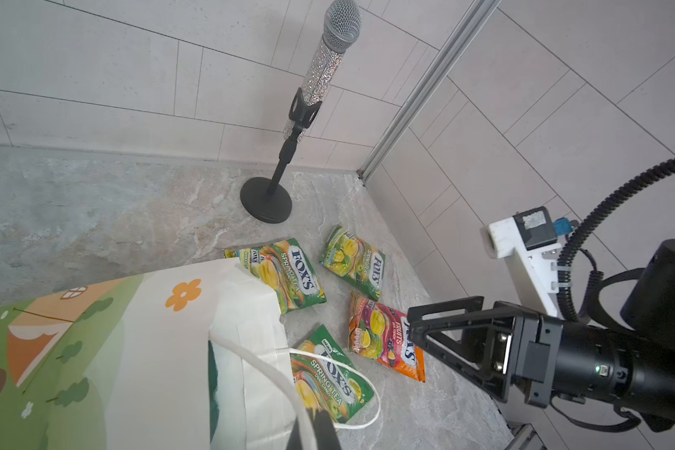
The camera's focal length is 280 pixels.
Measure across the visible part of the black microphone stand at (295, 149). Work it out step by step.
True size ≈ 22.7 cm
Endpoints: (256, 218), (321, 104)
Size in the image = √((321 - 256)² + (218 - 104)²) = 131 px
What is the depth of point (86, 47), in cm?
38.4
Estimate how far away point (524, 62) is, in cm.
54.6
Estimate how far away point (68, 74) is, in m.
0.40
